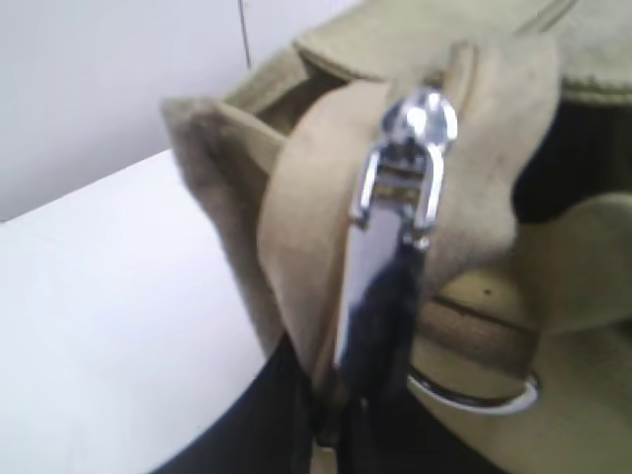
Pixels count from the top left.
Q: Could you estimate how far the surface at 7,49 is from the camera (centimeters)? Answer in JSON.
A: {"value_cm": 34.6}
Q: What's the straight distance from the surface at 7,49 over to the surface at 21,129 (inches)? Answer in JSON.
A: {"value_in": 2.4}
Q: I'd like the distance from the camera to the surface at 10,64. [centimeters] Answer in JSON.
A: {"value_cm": 35.2}
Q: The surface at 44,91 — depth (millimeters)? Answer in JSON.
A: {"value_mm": 378}
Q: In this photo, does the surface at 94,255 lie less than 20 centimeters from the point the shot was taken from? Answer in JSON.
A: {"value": false}
